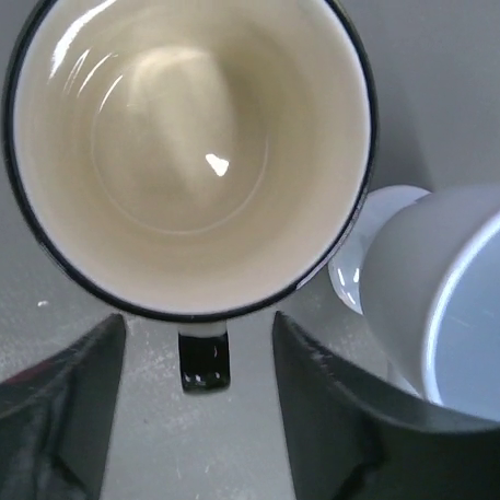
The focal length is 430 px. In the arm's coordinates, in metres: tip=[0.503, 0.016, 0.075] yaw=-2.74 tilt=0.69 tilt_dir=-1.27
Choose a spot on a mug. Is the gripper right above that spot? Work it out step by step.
Mug: pixel (189, 141)
Going straight down, the gripper lands at: (199, 324)
Offset right in the picture ≈ -0.001 m
Offset up in the picture ≈ 0.066 m
Picture right, in the arm's axes = (cos(yaw), sin(yaw)) = (cos(-2.74), sin(-2.74)) = (-0.920, -0.391)
Picture up, in the arm's axes = (-sin(yaw), cos(yaw)) = (0.391, -0.920)
Move = offset right * picture right + offset up * picture up = -0.001 * (-0.920, -0.391) + 0.066 * (0.391, -0.920) = (0.027, -0.060) m
New position = tip + move = (0.503, 0.016) + (0.027, -0.060) = (0.530, -0.044) m
Length of the move = sqrt(0.027^2 + (-0.060)^2) = 0.066 m
Lined up (within 0.02 m)? 0.066 >= 0.02, so no
